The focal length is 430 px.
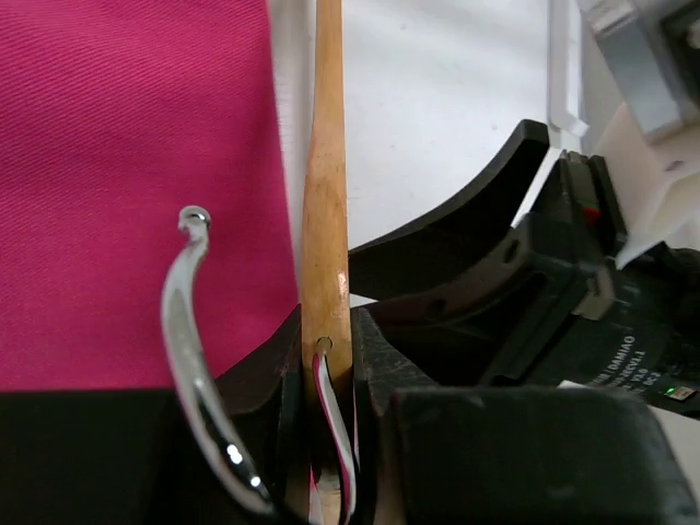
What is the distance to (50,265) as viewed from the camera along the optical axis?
16.5 cm

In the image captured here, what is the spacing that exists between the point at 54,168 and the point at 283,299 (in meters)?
0.117

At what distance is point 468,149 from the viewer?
0.356 metres

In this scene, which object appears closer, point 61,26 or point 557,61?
point 61,26

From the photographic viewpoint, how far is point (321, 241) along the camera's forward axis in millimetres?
113

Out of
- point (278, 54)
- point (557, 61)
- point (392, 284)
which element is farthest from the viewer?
point (557, 61)

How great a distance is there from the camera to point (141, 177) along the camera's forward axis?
0.185 meters

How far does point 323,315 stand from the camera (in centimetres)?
10.6

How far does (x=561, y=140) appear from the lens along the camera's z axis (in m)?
0.464

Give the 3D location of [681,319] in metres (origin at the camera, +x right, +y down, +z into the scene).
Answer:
(0.105, 0.016, 0.136)

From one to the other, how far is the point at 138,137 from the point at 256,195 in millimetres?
60

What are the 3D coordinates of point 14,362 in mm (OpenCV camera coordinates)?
(-126, 35, 158)

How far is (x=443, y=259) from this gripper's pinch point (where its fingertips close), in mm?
69

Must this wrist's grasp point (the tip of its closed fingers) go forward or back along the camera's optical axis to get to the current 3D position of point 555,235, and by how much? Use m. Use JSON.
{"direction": "back", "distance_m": 0.030}

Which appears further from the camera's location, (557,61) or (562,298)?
(557,61)

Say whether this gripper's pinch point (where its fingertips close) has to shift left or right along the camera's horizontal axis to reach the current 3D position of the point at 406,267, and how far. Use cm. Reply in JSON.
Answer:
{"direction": "right", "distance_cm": 3.1}

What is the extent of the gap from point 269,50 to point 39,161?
11.4 cm

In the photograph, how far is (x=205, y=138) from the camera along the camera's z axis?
19.8 centimetres

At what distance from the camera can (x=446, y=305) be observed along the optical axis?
0.145 m

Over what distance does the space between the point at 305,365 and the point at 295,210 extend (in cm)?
15.8

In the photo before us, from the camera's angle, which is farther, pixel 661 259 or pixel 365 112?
pixel 365 112

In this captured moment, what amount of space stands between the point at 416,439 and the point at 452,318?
0.114 m

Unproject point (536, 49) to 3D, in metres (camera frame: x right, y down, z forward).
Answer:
(0.187, -0.223, 0.431)

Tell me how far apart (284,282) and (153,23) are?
0.132 m

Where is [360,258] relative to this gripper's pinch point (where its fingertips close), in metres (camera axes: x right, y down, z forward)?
(0.009, -0.021, 0.056)

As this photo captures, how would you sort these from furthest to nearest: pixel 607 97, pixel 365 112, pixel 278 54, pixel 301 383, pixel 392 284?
pixel 607 97
pixel 365 112
pixel 278 54
pixel 392 284
pixel 301 383

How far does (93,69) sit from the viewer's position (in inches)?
6.44
